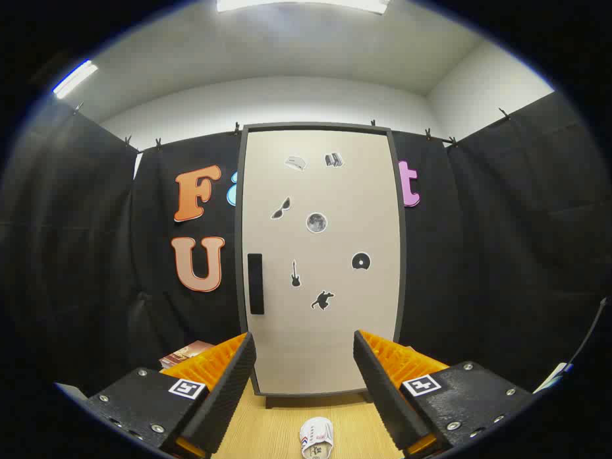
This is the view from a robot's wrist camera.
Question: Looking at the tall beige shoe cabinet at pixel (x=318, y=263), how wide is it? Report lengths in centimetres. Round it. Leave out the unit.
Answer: 34

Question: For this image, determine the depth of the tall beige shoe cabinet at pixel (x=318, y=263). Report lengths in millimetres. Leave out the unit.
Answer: 432

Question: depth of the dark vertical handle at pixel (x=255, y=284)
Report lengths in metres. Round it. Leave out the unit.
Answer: 0.42

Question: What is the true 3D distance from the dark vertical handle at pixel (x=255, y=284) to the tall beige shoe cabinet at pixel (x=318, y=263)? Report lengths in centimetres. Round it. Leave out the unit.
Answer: 14

